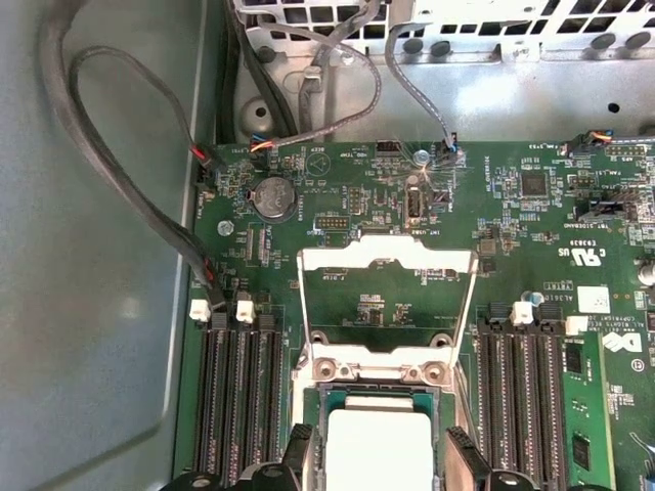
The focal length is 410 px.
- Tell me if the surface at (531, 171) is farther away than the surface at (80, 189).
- Yes
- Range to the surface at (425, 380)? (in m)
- 0.173 m
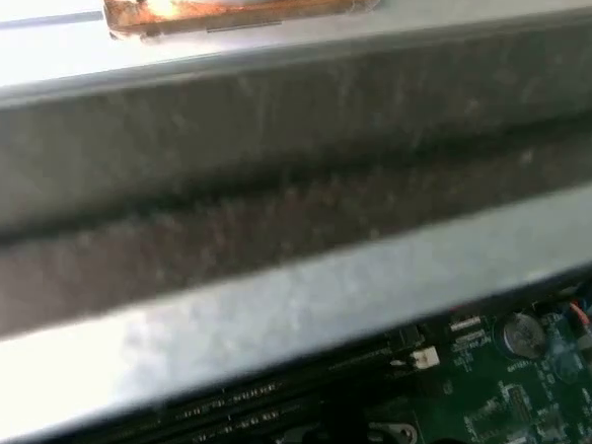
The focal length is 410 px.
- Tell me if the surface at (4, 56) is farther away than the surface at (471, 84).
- Yes
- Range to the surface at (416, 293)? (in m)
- 0.025 m
